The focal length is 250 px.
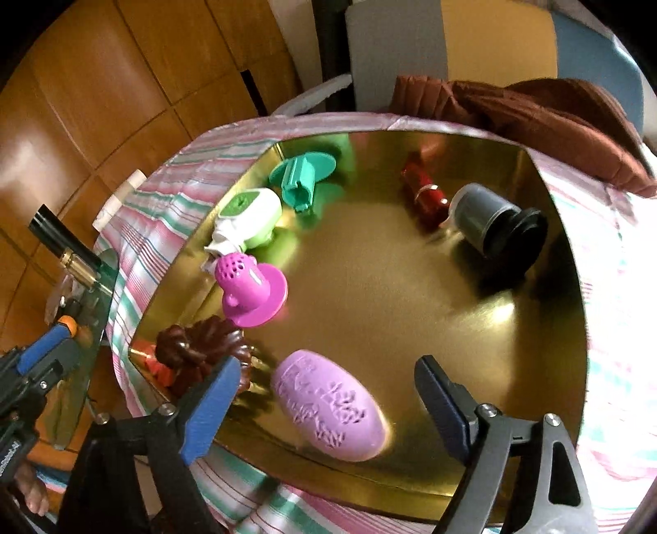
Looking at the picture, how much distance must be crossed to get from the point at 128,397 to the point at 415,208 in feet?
1.164

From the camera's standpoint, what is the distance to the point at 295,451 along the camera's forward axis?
13.2 cm

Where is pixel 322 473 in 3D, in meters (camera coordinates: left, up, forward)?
(0.002, -0.098, 0.108)

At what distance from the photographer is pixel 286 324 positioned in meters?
0.185

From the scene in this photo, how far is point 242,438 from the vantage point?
0.119 metres

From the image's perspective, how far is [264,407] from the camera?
154mm

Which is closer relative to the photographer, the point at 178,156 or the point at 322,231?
the point at 322,231

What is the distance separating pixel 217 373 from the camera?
94 mm

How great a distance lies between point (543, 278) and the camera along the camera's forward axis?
0.462ft

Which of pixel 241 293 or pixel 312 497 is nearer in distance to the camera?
pixel 312 497

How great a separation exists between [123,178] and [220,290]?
2.775ft

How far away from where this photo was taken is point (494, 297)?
0.494 feet

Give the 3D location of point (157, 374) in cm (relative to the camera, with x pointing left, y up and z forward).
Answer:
(11.7, -6.0, 13.8)

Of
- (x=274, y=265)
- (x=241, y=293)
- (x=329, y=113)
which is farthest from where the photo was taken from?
(x=329, y=113)

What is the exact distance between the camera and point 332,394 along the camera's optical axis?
0.117 m

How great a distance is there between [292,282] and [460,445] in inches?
6.67

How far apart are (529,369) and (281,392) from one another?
0.154 meters
